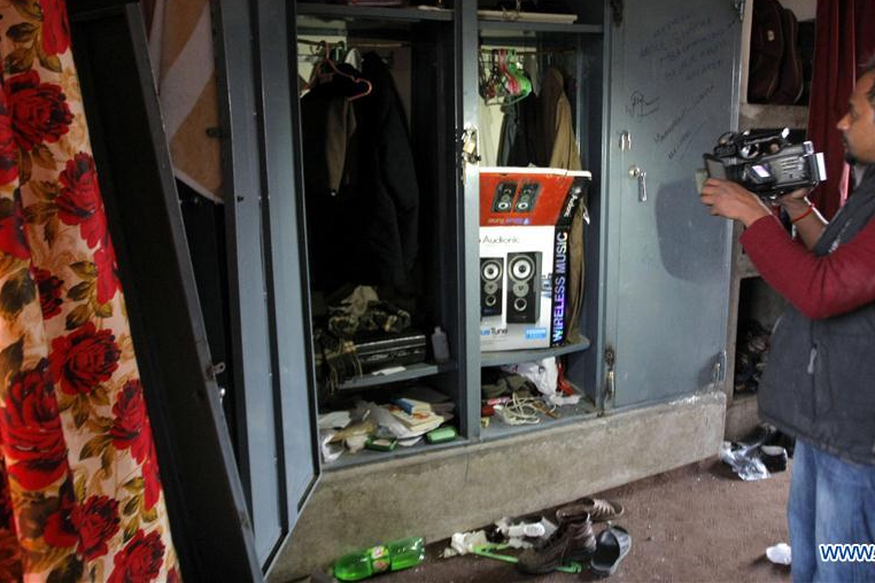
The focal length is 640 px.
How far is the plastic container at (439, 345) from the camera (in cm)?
219.7
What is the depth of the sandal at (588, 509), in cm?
226.8
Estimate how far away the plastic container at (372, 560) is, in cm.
198.6
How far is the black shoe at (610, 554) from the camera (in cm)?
202.1
